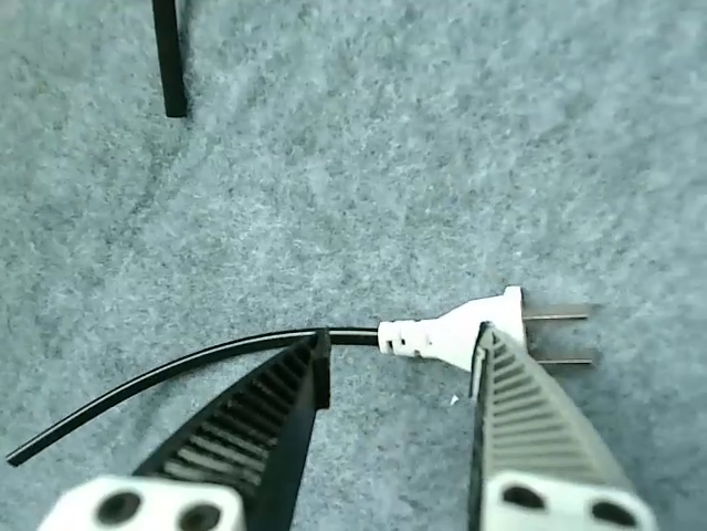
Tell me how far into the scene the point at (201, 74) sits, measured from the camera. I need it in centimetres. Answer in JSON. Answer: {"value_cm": 11.5}
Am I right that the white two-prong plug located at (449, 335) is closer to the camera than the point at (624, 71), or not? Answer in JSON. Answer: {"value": false}
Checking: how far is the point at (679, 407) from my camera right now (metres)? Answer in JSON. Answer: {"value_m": 0.122}
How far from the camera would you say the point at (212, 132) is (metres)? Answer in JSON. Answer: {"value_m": 0.120}
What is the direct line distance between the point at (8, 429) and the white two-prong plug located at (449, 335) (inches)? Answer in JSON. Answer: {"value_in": 6.2}
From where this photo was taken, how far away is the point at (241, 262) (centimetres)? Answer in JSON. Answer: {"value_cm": 13.1}
